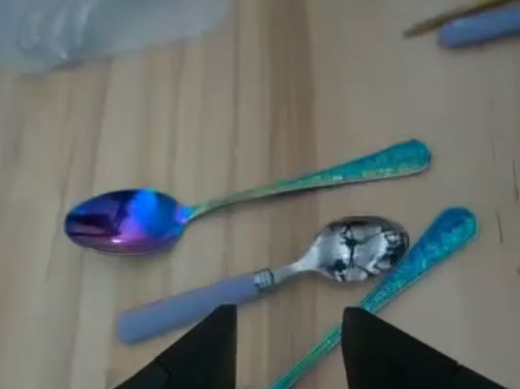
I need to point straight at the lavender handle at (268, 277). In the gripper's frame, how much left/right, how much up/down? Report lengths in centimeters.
0.4 centimeters to the left, 3.7 centimeters down
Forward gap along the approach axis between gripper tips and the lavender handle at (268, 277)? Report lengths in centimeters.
12.0 centimeters
